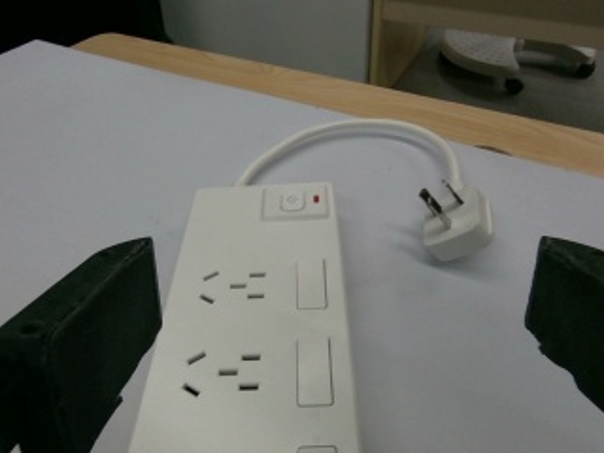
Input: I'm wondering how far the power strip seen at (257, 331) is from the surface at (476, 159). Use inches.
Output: approx. 8.2 inches
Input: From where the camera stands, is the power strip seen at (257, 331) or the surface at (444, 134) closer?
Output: the power strip seen at (257, 331)
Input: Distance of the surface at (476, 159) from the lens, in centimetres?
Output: approx. 29.6 centimetres
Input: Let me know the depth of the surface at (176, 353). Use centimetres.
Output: approx. 17.6 centimetres
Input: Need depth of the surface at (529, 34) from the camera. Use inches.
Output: approx. 45.4 inches
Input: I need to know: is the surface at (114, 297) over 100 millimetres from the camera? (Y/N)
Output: N
